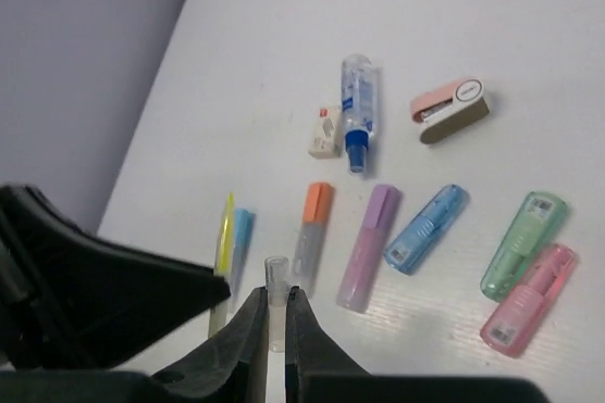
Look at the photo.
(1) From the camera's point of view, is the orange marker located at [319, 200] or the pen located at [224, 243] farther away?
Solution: orange marker
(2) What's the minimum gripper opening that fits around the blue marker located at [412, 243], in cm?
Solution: 2.6
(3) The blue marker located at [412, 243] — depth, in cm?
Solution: 35.0
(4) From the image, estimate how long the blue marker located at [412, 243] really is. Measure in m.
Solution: 0.084
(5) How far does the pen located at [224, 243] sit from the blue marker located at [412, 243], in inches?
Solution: 6.8
